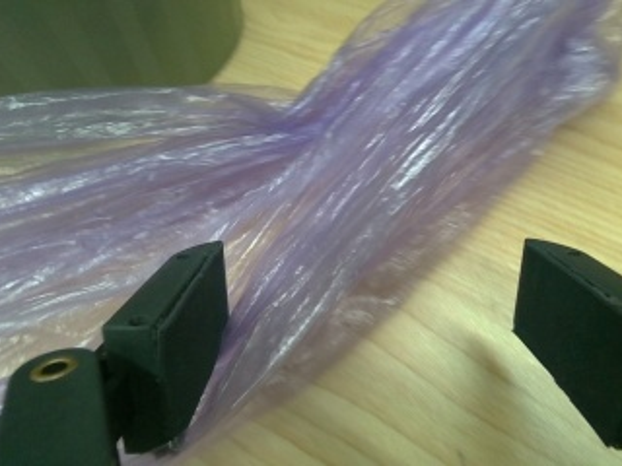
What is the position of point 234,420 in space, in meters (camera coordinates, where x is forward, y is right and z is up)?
(0.109, -0.019, -0.048)

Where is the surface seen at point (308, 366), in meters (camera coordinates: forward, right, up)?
(0.114, -0.001, -0.036)

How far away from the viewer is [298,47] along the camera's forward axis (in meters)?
0.20

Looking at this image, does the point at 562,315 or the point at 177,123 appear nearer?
the point at 562,315

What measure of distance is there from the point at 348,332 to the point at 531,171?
0.08 meters

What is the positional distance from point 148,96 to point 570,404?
172mm

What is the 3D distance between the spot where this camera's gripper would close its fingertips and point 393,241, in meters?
0.009

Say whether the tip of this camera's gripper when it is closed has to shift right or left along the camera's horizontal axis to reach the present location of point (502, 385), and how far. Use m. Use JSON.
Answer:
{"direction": "right", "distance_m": 0.034}

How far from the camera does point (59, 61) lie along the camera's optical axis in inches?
5.73

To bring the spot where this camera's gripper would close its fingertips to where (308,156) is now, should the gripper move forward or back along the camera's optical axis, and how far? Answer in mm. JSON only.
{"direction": "forward", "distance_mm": 28}

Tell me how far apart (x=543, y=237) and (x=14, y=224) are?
15.8 centimetres

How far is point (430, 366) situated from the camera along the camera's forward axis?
0.363 ft

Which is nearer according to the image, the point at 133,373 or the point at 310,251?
the point at 133,373

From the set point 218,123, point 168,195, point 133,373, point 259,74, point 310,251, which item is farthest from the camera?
point 259,74

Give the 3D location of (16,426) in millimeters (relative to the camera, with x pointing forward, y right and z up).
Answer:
(51, -34, -23)

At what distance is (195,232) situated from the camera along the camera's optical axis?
0.408 feet

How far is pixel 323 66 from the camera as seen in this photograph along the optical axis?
0.19m

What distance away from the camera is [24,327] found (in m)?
0.10

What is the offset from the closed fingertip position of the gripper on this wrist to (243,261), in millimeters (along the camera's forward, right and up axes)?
(2, -33, -1)

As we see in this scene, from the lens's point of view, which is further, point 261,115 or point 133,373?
point 261,115

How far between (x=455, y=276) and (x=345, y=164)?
4.8cm

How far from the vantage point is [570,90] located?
0.15 meters

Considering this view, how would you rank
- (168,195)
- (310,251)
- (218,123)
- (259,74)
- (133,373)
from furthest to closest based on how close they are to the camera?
(259,74) > (218,123) > (168,195) > (310,251) > (133,373)

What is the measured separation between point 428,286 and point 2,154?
0.490 ft

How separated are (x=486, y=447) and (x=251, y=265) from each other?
7.3 centimetres

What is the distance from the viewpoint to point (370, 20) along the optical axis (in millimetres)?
200

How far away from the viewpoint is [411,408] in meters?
0.10
